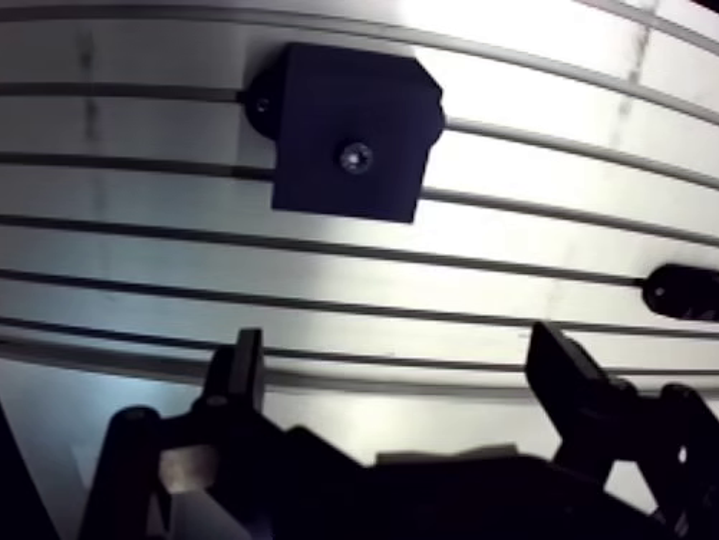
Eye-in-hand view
- the black block seen at x=349, y=128 camera depth: 255 mm.
- shallower of the holder seen at x=686, y=292 and the spot at pixel x=88, y=484: The holder seen at x=686, y=292.
- the slotted aluminium table seen at x=127, y=273 camera depth: 372 mm.
- the spot at pixel x=330, y=171 depth: 267 mm.
